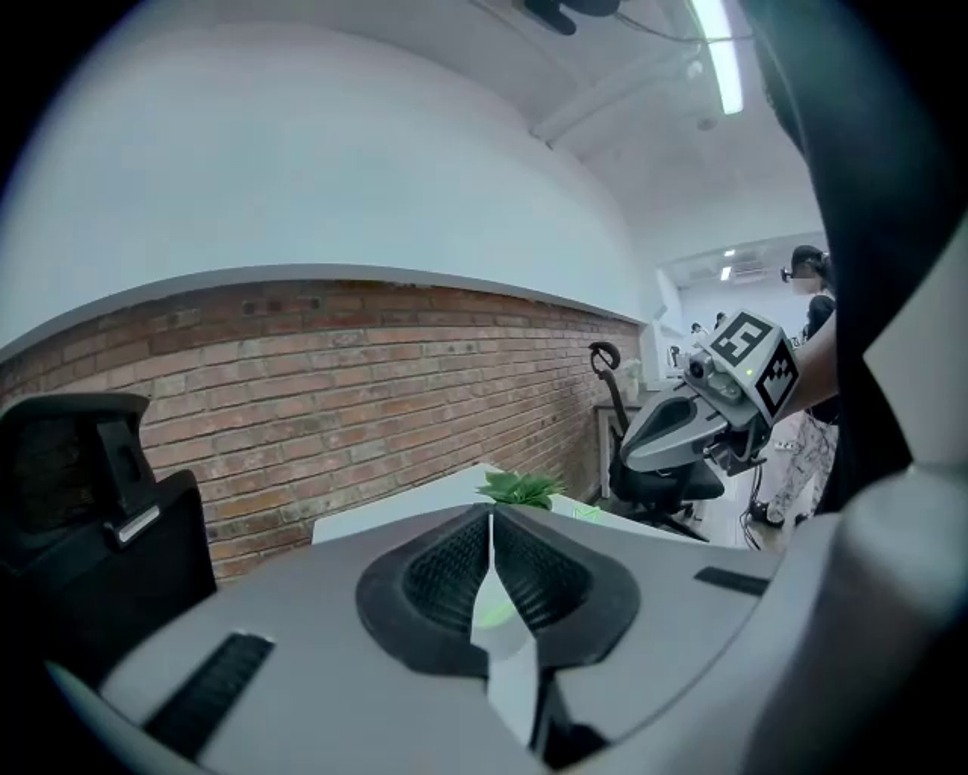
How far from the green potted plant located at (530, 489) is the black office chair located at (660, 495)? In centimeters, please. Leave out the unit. 99
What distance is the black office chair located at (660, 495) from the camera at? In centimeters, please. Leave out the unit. 91
